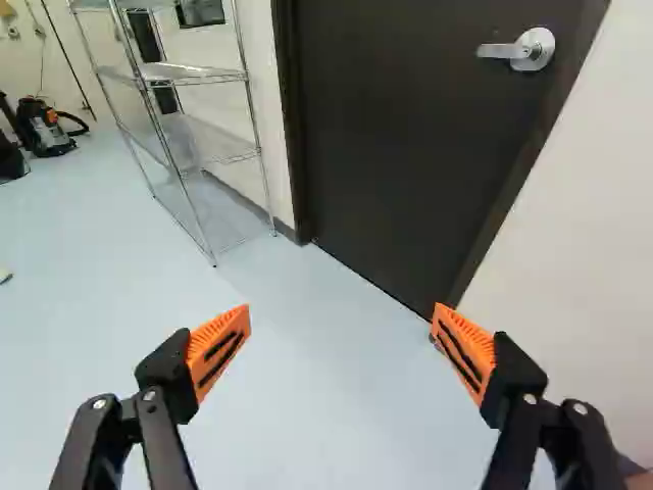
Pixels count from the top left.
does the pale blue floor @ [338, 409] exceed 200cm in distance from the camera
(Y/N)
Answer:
N
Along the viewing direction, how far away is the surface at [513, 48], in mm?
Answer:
roughly 504mm
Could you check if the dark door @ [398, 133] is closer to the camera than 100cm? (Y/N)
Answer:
Y
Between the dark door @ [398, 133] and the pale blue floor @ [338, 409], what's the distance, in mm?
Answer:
roughly 994mm
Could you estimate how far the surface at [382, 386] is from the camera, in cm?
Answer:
roughly 95.4cm
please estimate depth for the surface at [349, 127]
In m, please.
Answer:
roughly 0.927m
